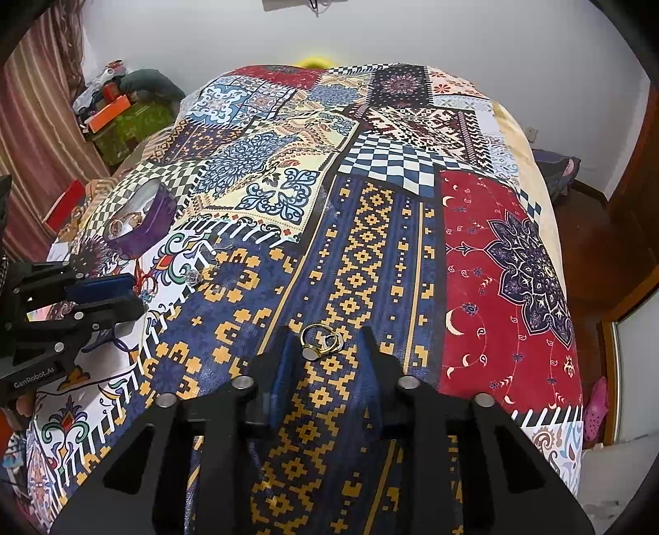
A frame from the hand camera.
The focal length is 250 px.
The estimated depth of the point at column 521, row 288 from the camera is five inches.
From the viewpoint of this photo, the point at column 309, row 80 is twenty-one inches away.
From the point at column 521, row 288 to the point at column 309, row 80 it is twenty-seven inches.
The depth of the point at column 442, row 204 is seven inches.
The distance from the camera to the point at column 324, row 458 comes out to three inches.
